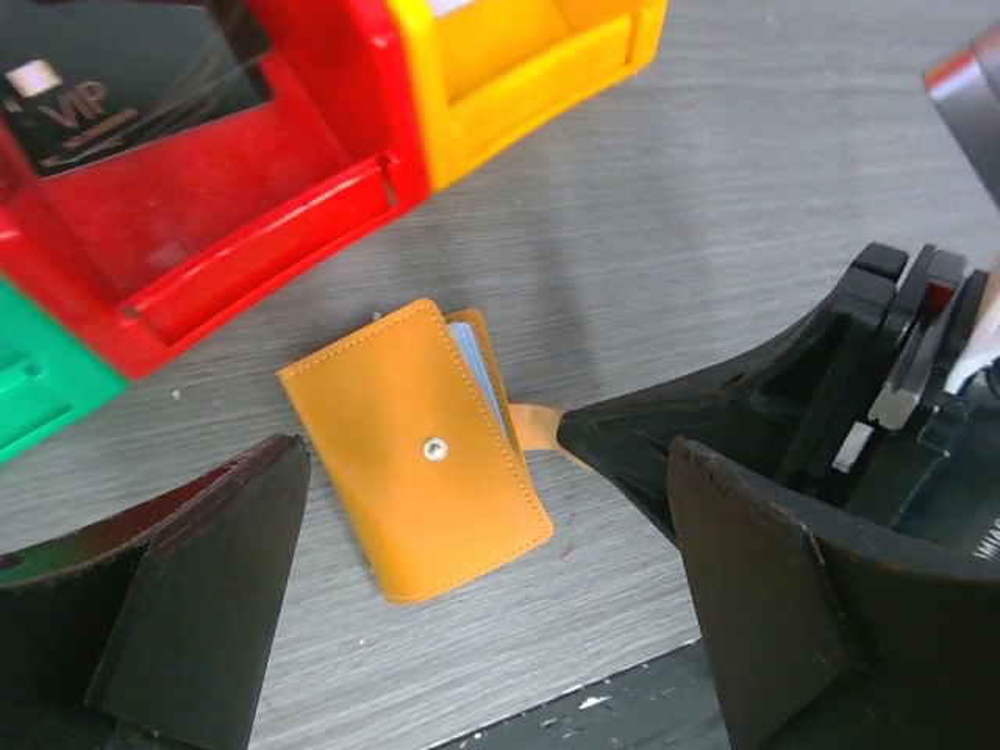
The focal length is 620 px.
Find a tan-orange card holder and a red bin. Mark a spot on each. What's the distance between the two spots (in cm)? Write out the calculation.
Tan-orange card holder: pixel (425, 464), depth ≈ 22.4 cm
Red bin: pixel (144, 246), depth ≈ 21.5 cm
Gap across the image ≈ 12.6 cm
Depth gap = 22.4 - 21.5 = 0.9 cm
Straight-line distance = √(gap across the image² + depth gap²) = √(12.6² + 0.9²) = 12.6 cm
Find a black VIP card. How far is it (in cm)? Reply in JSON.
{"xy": [102, 77], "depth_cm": 20.7}
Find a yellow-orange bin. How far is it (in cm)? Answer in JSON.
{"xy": [502, 85], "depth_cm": 21.9}
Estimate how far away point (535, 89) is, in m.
0.230
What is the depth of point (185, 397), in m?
0.226
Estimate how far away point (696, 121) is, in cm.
30.5
